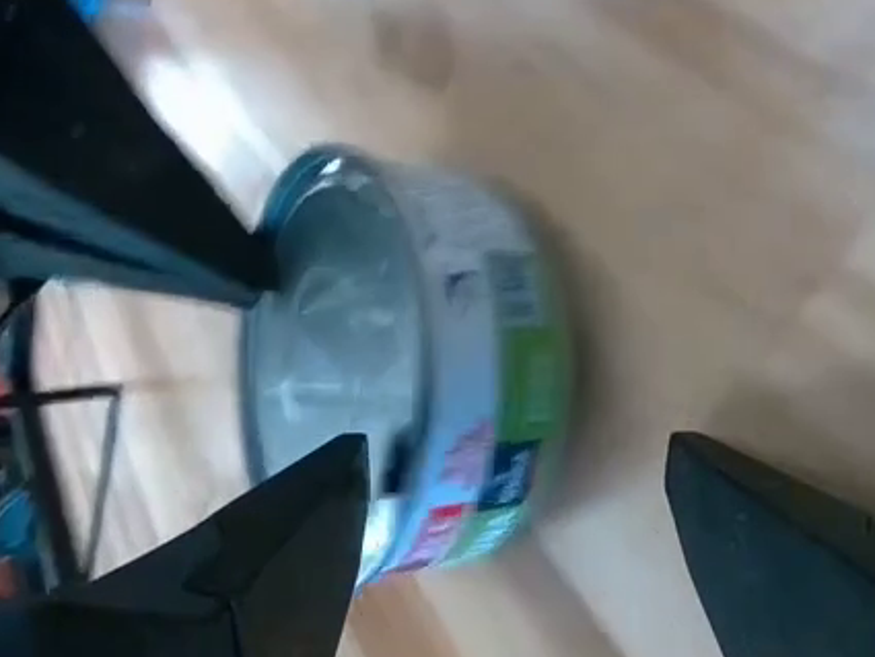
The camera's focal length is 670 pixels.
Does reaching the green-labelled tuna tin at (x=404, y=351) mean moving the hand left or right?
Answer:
Left
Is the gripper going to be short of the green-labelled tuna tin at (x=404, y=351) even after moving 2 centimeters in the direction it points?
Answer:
No
